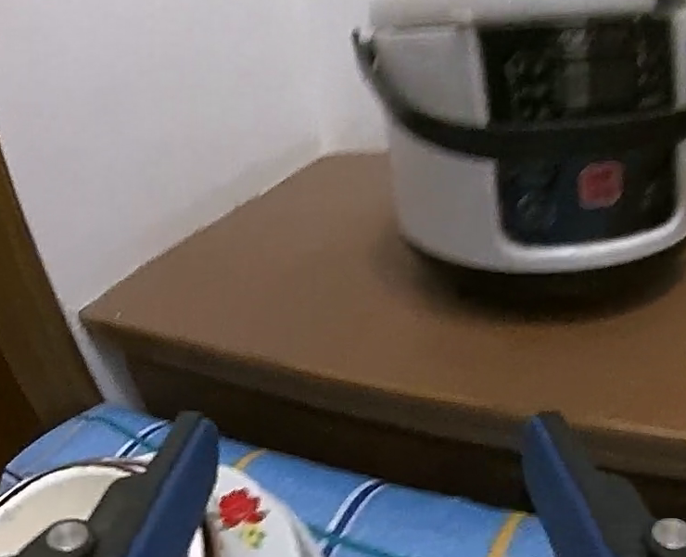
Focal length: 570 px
the spot at pixel [668, 314] distance from lens = 29 centimetres.
camera depth of the spot at pixel [122, 333] = 41 centimetres.
the spot at pixel [136, 217] camera distance = 48 centimetres.
further back: the spot at pixel [504, 171] or the spot at pixel [422, 334] = The spot at pixel [422, 334].
lens-to-spot at pixel [462, 534] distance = 24 centimetres.
the spot at pixel [372, 252] depth (from camera) = 44 centimetres.
